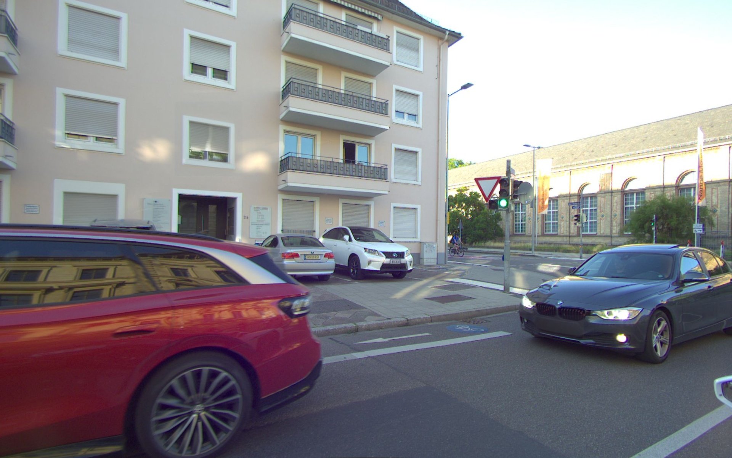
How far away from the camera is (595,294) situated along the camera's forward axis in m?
5.10

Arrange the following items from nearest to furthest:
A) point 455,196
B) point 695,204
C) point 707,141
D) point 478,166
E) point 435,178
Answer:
point 435,178, point 695,204, point 707,141, point 455,196, point 478,166

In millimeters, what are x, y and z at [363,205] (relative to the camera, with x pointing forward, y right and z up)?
(16896, -228, 1136)

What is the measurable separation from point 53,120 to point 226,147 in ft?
16.2

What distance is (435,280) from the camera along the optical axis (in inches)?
460

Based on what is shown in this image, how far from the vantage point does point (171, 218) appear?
1294 centimetres

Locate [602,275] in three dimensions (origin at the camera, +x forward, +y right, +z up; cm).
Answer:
(578, 360, -65)

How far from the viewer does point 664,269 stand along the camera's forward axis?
6.19 meters

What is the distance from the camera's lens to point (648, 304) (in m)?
4.67

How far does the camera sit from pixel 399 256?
38.2 ft

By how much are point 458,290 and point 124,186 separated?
36.1 ft

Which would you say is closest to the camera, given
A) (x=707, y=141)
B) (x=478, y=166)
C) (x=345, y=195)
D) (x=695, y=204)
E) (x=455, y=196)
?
(x=345, y=195)

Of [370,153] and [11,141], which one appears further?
[370,153]

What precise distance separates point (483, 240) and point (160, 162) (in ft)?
146

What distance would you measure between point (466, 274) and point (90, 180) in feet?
41.6

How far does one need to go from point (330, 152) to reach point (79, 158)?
857 cm

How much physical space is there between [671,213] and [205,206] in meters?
37.4

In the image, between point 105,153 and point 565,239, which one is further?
point 565,239

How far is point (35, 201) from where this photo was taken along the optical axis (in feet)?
36.4

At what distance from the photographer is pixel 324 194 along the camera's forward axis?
15844 mm

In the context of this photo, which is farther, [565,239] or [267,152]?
[565,239]

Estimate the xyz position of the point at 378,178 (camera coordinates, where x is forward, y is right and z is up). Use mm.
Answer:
(15795, 406, 2168)

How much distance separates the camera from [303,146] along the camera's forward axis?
1802 cm
